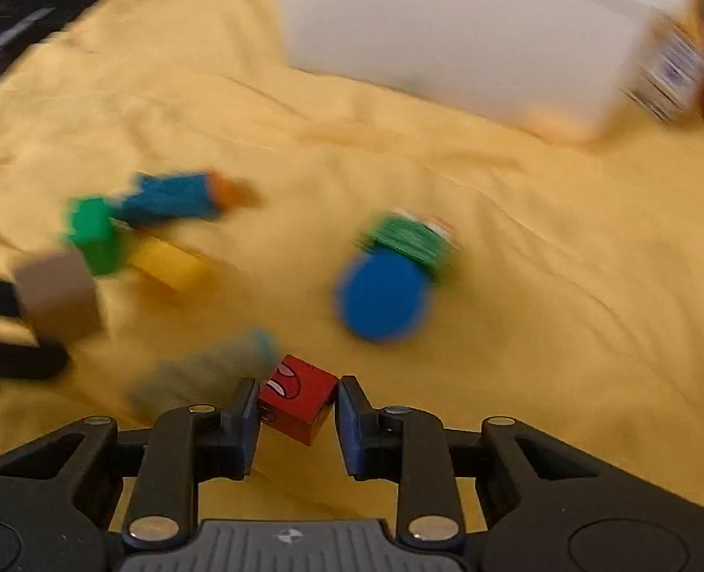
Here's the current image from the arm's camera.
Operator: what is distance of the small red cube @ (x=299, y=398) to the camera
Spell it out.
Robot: fourteen centimetres
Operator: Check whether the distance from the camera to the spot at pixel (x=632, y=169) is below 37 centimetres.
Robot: yes
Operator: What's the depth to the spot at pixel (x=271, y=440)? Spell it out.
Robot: eighteen centimetres
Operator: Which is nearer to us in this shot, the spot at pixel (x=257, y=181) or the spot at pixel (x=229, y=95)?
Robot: the spot at pixel (x=257, y=181)
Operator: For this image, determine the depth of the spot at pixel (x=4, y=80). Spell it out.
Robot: thirty-two centimetres
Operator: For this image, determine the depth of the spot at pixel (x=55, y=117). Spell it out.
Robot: thirty centimetres
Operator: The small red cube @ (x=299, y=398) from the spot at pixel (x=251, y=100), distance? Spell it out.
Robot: twenty-four centimetres
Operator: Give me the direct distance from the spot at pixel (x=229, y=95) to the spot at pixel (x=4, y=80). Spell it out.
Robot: twenty-four centimetres
